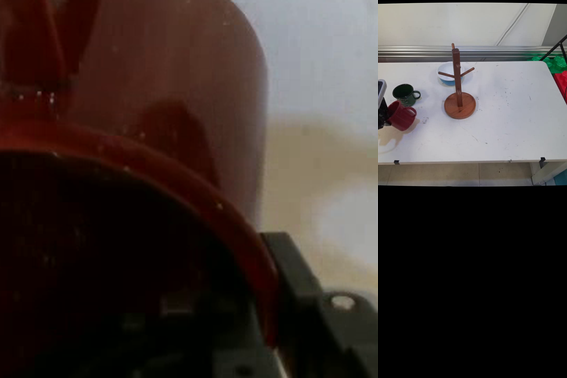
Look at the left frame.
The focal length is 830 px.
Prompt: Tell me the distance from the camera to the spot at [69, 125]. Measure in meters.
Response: It's 0.137 m away.

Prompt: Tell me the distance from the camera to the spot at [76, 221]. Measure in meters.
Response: It's 0.221 m away.

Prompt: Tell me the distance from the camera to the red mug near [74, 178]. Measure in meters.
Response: It's 0.225 m away.

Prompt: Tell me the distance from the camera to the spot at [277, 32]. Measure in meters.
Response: It's 0.284 m away.

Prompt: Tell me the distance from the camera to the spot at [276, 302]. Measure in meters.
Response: It's 0.160 m away.

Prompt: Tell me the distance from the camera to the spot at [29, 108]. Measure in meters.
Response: It's 0.142 m away.

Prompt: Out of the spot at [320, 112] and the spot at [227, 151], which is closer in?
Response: The spot at [227, 151] is nearer.

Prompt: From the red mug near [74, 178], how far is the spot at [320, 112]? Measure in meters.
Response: Around 0.102 m.

